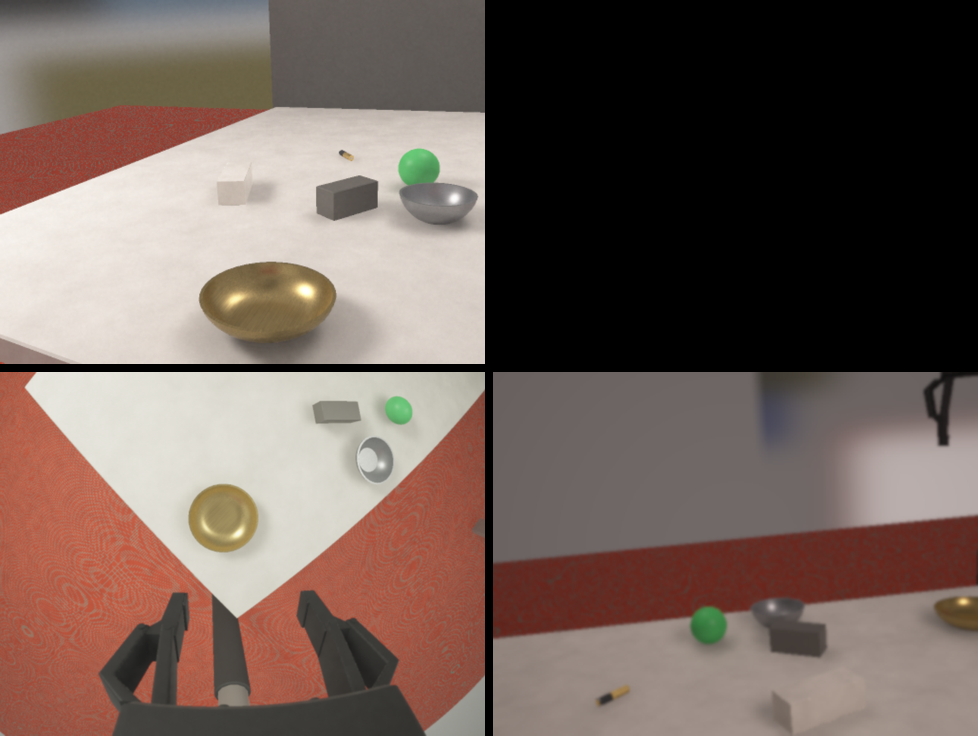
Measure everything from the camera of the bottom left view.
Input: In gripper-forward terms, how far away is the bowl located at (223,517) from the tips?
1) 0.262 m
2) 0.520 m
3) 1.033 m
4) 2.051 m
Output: 1)
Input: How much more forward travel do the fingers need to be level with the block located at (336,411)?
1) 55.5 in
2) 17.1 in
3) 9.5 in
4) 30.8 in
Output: 3)
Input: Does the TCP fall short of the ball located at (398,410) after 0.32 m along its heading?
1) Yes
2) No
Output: 2)
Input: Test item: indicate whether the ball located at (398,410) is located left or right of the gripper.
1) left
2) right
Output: 2)
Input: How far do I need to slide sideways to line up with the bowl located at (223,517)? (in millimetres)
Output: Left 11 mm.
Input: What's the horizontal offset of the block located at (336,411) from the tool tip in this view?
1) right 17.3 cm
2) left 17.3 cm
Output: 1)
